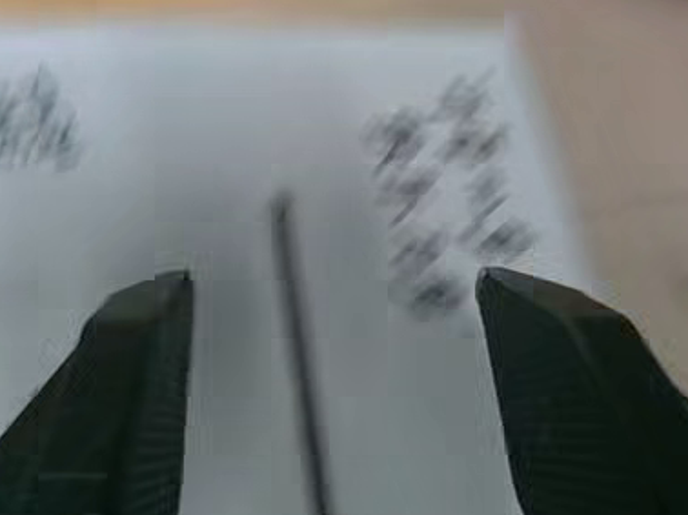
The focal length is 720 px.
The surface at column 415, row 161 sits 13.7 centimetres from the camera.
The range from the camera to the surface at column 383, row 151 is 13.6 centimetres.
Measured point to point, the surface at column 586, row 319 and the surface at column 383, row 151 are 6.3 centimetres apart.
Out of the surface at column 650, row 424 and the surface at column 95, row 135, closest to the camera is the surface at column 650, row 424.
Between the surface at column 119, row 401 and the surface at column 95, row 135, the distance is 7.0 centimetres.
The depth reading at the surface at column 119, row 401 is 6.7 centimetres.
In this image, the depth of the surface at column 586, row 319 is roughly 8.2 centimetres.
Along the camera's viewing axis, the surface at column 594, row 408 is 7.3 centimetres out.
